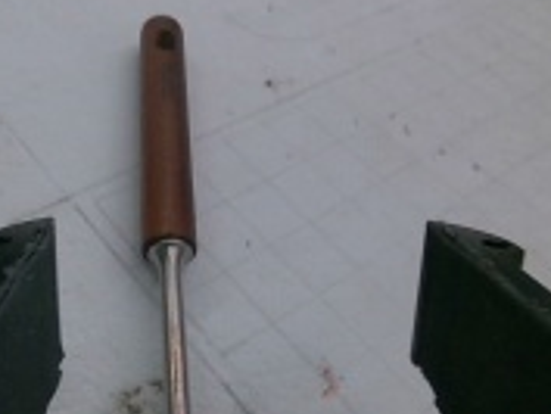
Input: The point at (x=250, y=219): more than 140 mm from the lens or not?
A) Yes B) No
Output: A)
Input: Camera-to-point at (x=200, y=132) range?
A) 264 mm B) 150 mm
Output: A)
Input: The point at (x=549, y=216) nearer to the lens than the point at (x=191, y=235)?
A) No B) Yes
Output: A)
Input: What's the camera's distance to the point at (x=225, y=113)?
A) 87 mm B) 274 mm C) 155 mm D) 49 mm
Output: B)
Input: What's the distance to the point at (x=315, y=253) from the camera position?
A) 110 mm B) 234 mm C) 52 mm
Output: B)
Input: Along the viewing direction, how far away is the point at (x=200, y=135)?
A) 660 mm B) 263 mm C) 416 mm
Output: B)
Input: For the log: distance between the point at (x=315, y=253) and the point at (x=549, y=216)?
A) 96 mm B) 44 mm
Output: A)
